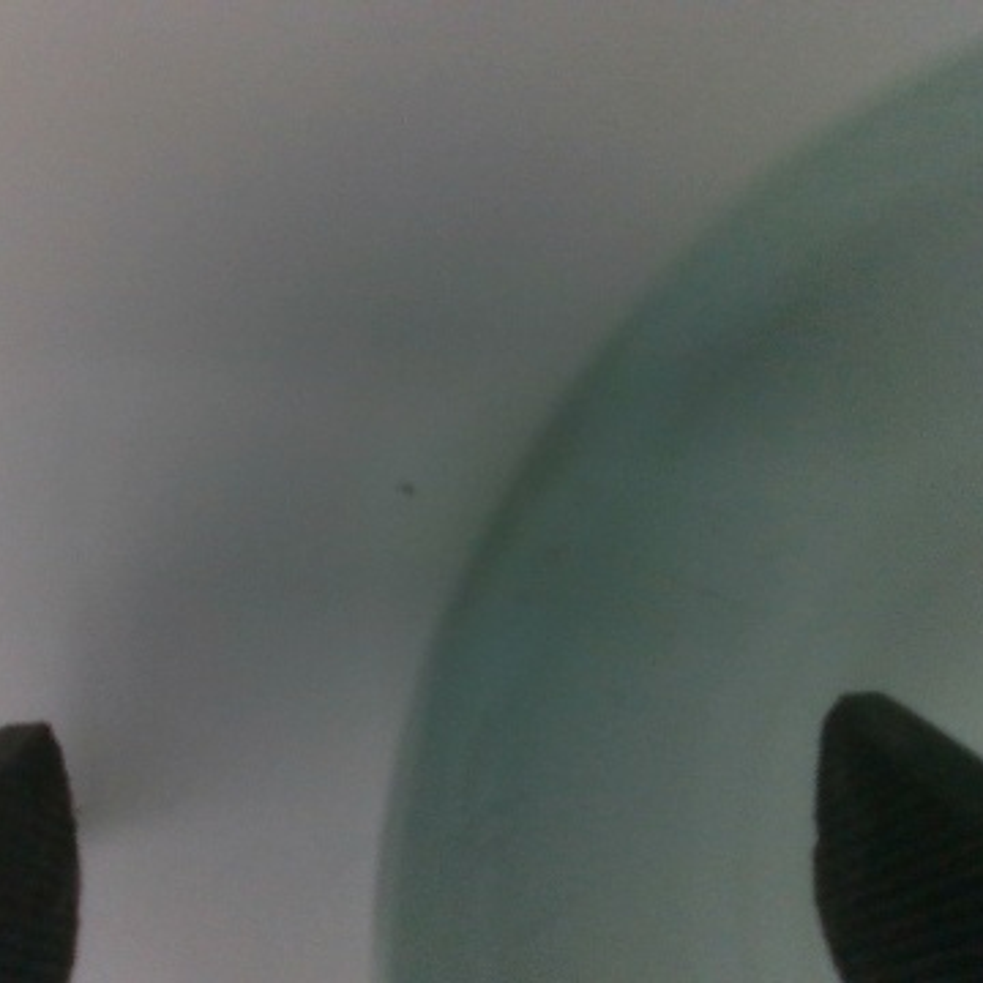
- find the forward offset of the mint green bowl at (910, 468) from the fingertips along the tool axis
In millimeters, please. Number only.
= 26
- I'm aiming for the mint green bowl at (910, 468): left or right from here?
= right
